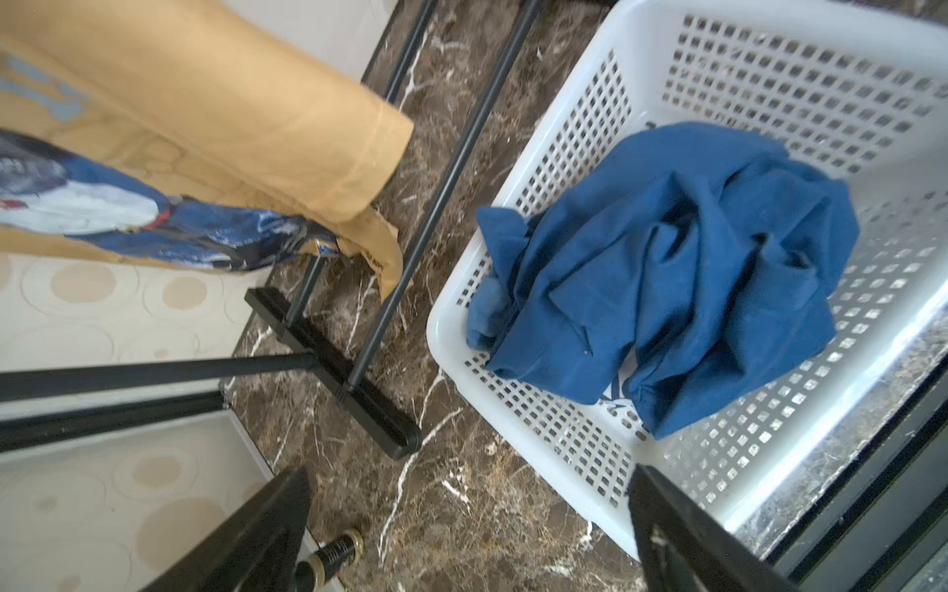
Looking at the image, how far left or right of the fingertips is the basket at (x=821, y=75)?
A) left 24.2 centimetres
B) right 24.2 centimetres
-> B)
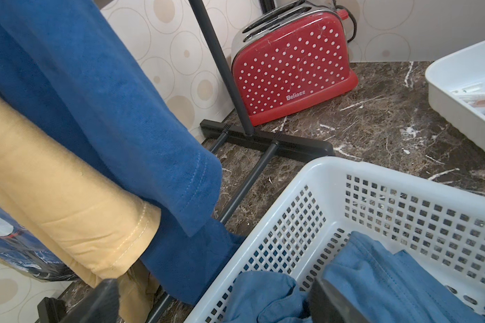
Looking at the image, how far left or right of the fingertips is the white tray at (x=474, y=240)?
A) right 26.3 centimetres
B) left 26.3 centimetres
-> A)
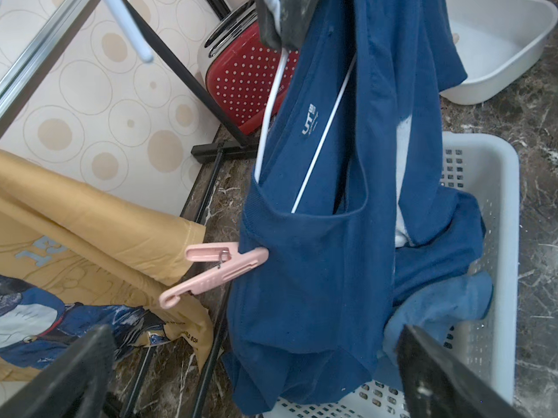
Looking at the image, how far left or right of the fingertips is the pinkish clothespin?
-> left 1.3 centimetres
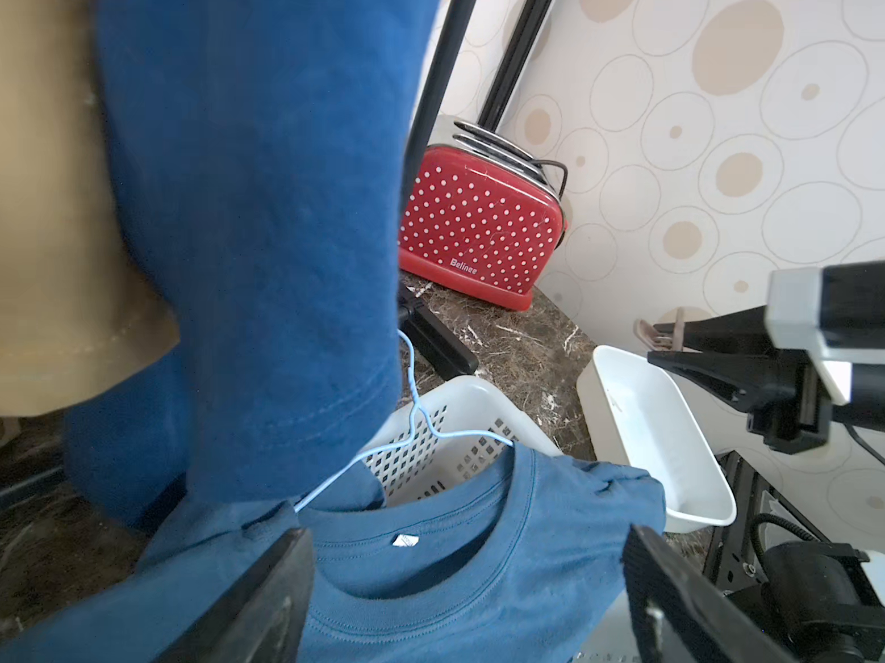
Looking at the image, how far left or right of the fingertips is the blue t-shirt at (x=496, y=594)?
-> right 1.9 centimetres
